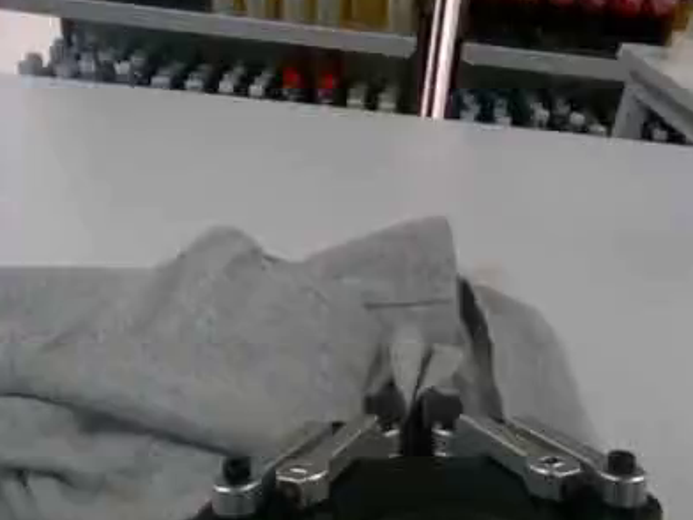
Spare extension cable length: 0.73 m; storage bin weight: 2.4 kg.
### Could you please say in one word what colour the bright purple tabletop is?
White

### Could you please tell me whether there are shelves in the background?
Yes, there are shelves in the background.

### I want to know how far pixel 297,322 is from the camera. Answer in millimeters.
258mm

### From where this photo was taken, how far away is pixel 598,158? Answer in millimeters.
496mm

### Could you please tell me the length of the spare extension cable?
0.73 m

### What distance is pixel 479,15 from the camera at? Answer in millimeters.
1215mm

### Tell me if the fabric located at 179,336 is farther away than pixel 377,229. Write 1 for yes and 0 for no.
0

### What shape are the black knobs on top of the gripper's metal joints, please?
Short cylinders

